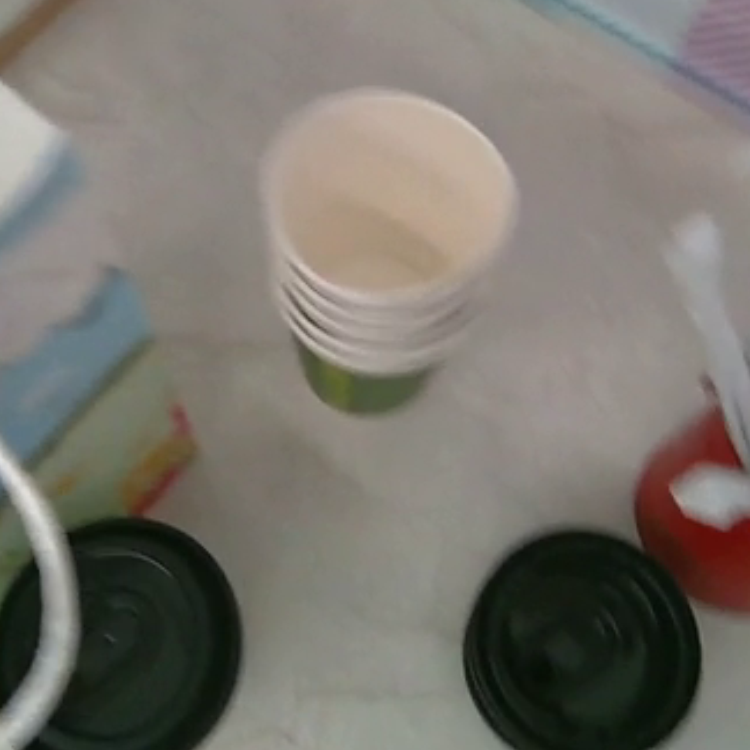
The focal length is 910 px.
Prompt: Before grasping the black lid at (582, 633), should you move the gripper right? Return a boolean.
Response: true

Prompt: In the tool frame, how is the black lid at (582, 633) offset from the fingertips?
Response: right: 11.2 cm, down: 22.6 cm and forward: 20.5 cm

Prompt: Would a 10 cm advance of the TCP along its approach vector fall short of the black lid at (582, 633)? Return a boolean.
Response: true

